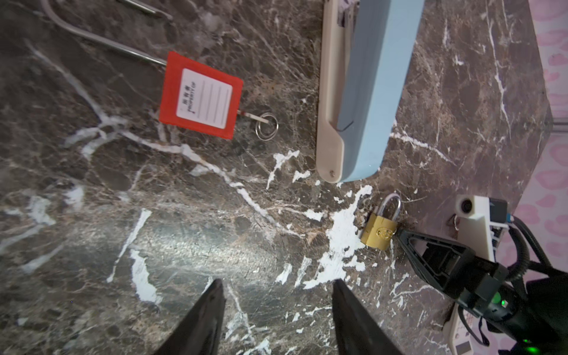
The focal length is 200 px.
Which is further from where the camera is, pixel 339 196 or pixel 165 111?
pixel 339 196

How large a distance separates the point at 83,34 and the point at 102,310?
0.557ft

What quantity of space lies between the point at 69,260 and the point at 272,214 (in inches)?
5.79

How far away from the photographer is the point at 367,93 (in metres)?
0.142

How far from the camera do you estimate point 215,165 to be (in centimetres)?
15.8

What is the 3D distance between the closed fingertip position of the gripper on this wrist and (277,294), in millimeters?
143

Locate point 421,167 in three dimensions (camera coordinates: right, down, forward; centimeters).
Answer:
(21.3, -1.3, 29.1)

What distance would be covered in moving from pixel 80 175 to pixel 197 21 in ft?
0.390

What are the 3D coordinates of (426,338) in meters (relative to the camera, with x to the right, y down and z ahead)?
(0.348, 0.348, 0.459)

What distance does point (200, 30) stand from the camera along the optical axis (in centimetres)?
13.5

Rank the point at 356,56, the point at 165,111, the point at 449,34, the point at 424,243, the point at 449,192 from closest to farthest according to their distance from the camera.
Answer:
the point at 165,111
the point at 356,56
the point at 449,34
the point at 424,243
the point at 449,192

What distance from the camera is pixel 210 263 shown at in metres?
0.175

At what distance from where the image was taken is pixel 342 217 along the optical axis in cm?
23.9

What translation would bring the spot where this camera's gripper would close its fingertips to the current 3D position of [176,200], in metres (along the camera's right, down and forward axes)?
(-0.075, -0.035, 0.057)

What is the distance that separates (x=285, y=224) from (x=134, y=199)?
129mm

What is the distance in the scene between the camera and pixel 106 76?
0.119m

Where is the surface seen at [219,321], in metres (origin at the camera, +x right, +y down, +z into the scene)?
(-0.024, 0.058, 0.085)

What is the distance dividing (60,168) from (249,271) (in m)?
0.158

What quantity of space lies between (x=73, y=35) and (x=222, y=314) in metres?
0.159

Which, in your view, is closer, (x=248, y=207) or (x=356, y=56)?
(x=356, y=56)

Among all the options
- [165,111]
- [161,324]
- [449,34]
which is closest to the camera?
[165,111]

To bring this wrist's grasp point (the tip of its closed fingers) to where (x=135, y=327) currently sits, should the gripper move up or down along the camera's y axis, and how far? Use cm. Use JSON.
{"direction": "down", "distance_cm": 6.1}

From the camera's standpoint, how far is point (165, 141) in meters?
0.140

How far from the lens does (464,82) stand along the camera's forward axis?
29.4 cm

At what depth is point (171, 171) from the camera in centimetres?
14.5

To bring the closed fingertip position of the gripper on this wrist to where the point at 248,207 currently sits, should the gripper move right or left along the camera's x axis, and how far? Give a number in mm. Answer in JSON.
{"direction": "left", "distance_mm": 24}

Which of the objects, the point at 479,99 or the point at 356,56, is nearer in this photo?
the point at 356,56
